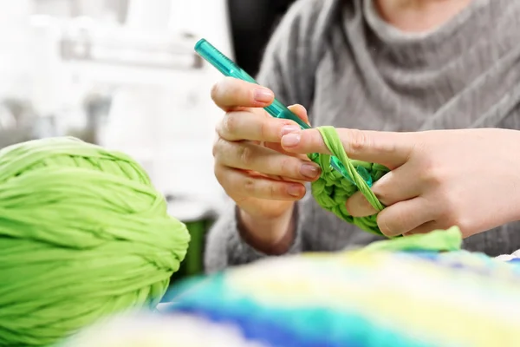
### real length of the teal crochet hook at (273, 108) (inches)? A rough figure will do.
It measures roughly 6 in.

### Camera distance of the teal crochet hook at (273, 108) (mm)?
Roughly 518 mm from the viewpoint.

